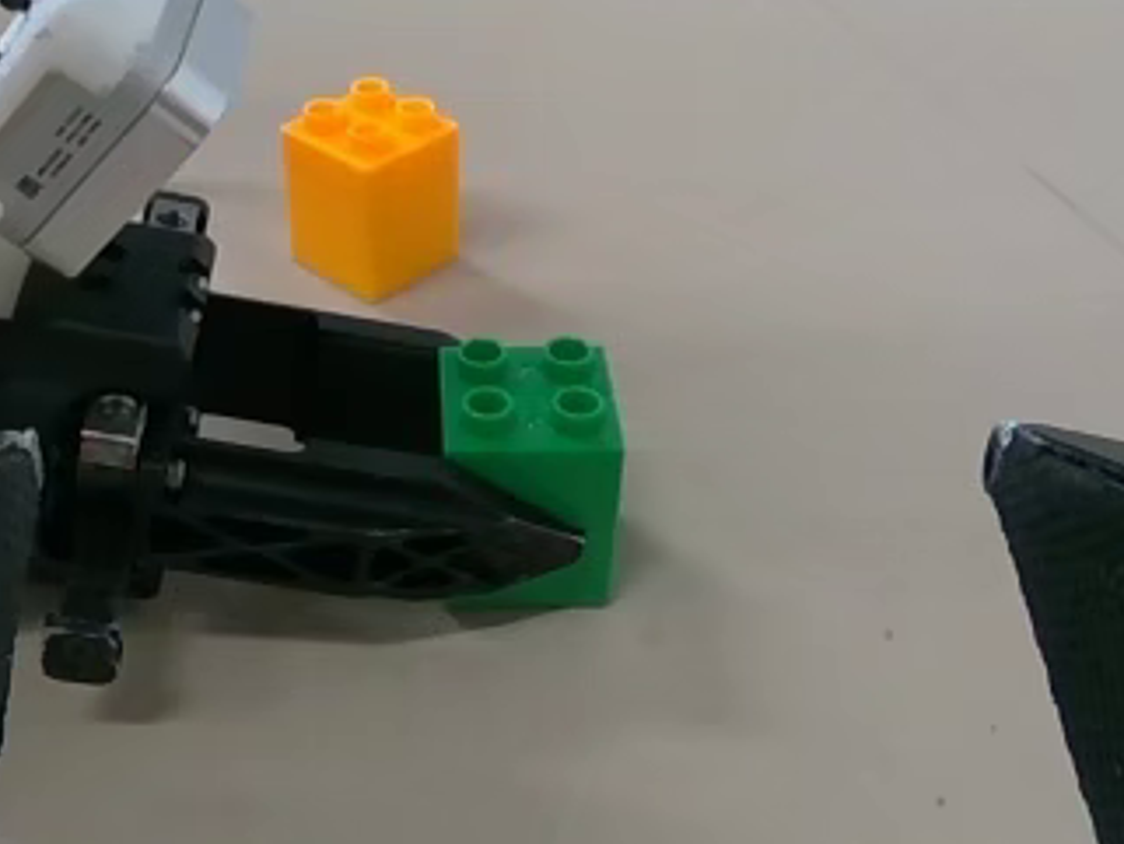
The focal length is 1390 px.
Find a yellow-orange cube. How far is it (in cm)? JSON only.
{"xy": [376, 148], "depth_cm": 30.8}
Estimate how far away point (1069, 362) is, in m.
0.307
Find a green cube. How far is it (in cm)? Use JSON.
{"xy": [530, 411], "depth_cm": 23.5}
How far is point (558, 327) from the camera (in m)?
0.319
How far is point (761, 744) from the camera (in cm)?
22.4
